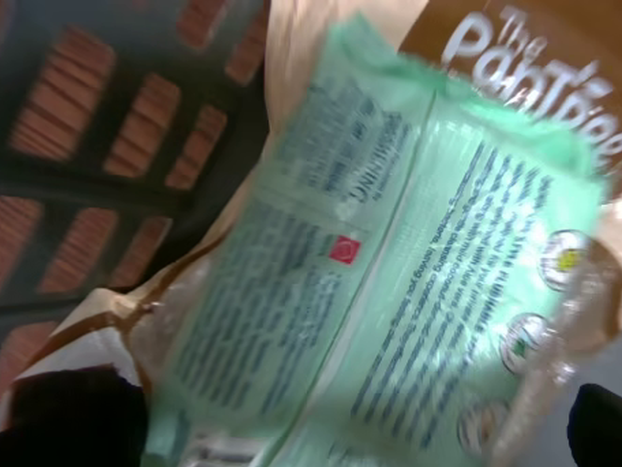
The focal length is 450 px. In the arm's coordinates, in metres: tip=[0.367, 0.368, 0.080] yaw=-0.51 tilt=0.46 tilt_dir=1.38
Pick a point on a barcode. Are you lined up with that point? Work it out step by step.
Barcode: at (218, 458)
Where the gripper would land: (347, 403)
Offset right in the picture ≈ -0.024 m
Offset up in the picture ≈ -0.010 m
Picture right, in the arm's axes = (cos(yaw), sin(yaw)) = (cos(-0.51), sin(-0.51)) = (0.873, -0.488)
Picture up, in the arm's axes = (-sin(yaw), cos(yaw)) = (0.488, 0.873)
Move = offset right × picture right + offset up × picture up = -0.024 × (0.873, -0.488) + (-0.010) × (0.488, 0.873) = (-0.026, 0.003) m
New position = tip + move = (0.367, 0.368) + (-0.026, 0.003) = (0.341, 0.371) m
Distance to move = √((-0.026)² + 0.003²) = 0.026 m
Lined up (within 0.02 m)? 0.026 ≥ 0.02, so no
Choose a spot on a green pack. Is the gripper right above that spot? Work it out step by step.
Green pack: at (407, 241)
Where the gripper would land: (347, 403)
Offset right in the picture ≈ 0.013 m
Offset up in the picture ≈ 0.035 m
Picture right, in the arm's axes = (cos(yaw), sin(yaw)) = (cos(-0.51), sin(-0.51)) = (0.873, -0.488)
Picture up, in the arm's axes = (-sin(yaw), cos(yaw)) = (0.488, 0.873)
Move = offset right × picture right + offset up × picture up = 0.013 × (0.873, -0.488) + 0.035 × (0.488, 0.873) = (0.028, 0.024) m
New position = tip + move = (0.367, 0.368) + (0.028, 0.024) = (0.395, 0.392) m
Distance to move = √(0.028² + 0.024²) = 0.037 m
Lined up (within 0.02 m)? 0.037 ≥ 0.02, so no
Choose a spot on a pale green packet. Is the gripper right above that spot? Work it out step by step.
Pale green packet: at (442, 333)
Where the gripper would land: (347, 403)
Offset right in the picture ≈ 0.021 m
Offset up in the picture ≈ 0.016 m
Picture right, in the arm's axes = (cos(yaw), sin(yaw)) = (cos(-0.51), sin(-0.51)) = (0.873, -0.488)
Picture up, in the arm's axes = (-sin(yaw), cos(yaw)) = (0.488, 0.873)
Move = offset right × picture right + offset up × picture up = 0.021 × (0.873, -0.488) + 0.016 × (0.488, 0.873) = (0.026, 0.004) m
New position = tip + move = (0.367, 0.368) + (0.026, 0.004) = (0.393, 0.372) m
Distance to move = √(0.026² + 0.004²) = 0.026 m
Lined up (within 0.02 m)? 0.026 ≥ 0.02, so no
